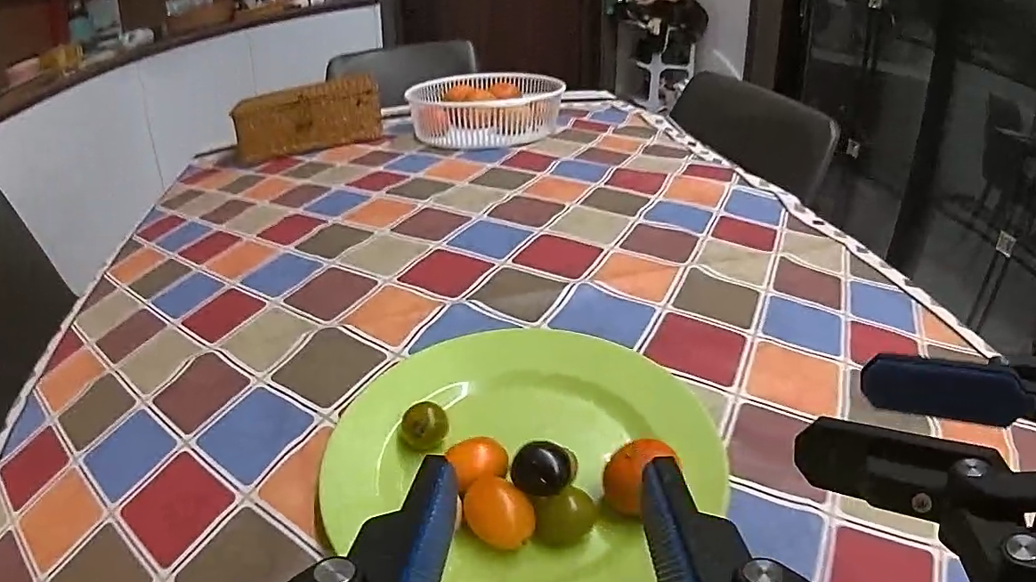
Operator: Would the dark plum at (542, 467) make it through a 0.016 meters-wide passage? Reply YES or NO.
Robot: NO
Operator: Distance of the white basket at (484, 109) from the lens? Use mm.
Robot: 750 millimeters
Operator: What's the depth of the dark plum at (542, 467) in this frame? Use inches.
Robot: 9.8 inches
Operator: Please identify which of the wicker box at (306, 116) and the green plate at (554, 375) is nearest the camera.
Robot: The green plate
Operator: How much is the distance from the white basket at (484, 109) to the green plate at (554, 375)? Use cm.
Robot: 54.1 centimeters
